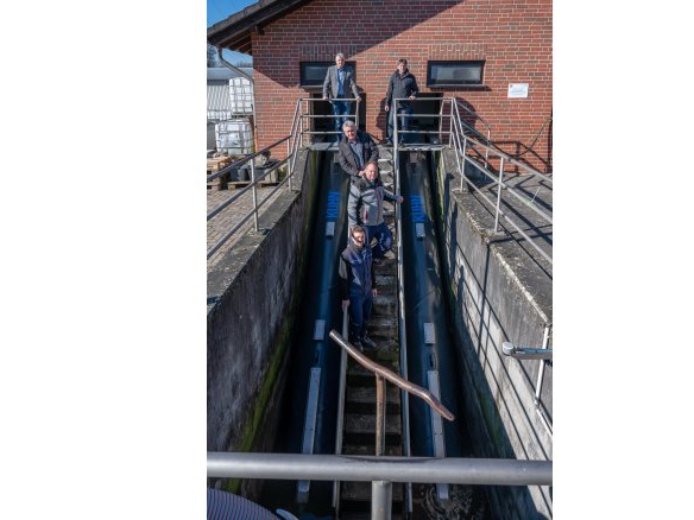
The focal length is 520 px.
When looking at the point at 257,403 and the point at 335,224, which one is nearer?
the point at 257,403

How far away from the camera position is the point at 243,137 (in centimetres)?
1467

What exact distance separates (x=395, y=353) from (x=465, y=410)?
1070 millimetres

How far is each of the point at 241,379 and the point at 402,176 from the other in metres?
5.36

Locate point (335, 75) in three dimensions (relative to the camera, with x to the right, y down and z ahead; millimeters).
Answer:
(-192, -3173, 8953)

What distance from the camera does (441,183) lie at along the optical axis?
8217mm

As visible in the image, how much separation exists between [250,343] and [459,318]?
2.83m

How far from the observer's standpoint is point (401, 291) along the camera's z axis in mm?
6431

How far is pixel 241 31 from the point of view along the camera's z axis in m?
10.1

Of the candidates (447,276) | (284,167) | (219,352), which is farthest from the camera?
(284,167)

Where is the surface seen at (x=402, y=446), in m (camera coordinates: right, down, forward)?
(0.55, 1.86, 5.15)

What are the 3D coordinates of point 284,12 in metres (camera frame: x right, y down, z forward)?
(-1.18, -4.71, 9.97)

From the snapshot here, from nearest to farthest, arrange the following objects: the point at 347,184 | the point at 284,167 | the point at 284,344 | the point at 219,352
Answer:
the point at 219,352, the point at 284,344, the point at 347,184, the point at 284,167

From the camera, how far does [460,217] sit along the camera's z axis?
6608mm

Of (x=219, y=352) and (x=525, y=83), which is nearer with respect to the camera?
(x=219, y=352)

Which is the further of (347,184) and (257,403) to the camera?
(347,184)

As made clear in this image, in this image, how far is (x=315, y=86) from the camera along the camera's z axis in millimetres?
10468

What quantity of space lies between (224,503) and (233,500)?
0.11 m

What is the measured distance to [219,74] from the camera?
94.7 ft

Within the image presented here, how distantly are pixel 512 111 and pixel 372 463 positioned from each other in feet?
33.8

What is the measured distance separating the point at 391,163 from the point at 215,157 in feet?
15.9

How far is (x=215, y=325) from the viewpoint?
12.1 ft

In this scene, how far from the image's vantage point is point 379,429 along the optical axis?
1.58m
